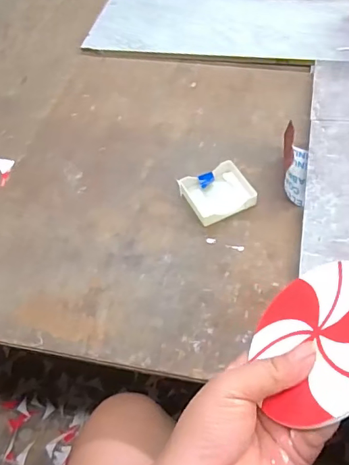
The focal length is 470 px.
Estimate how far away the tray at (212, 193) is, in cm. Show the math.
Edge pixels: (188, 205), (247, 180)
True size ≈ 8.0 cm
Size in the image = √((247 - 188)² + (205 - 180)²) = 64 px
Depth = focal length × true size / size in the image = 470 × 8.0 / 64 = 58.8 cm
